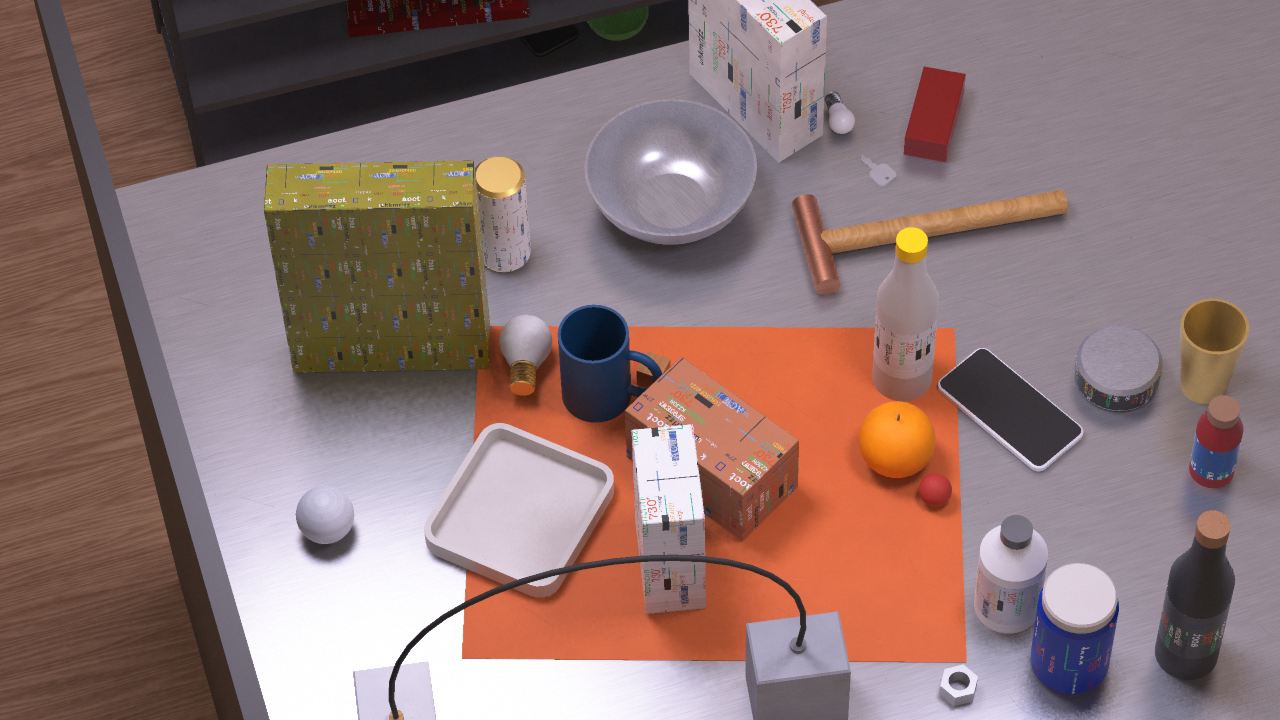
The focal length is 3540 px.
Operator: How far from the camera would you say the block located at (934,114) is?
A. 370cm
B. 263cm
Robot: A
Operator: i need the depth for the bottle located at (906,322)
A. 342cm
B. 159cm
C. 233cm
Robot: A
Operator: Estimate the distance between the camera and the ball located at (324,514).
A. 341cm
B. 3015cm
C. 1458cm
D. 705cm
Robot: A
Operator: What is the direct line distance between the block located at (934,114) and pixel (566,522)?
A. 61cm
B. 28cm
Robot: A
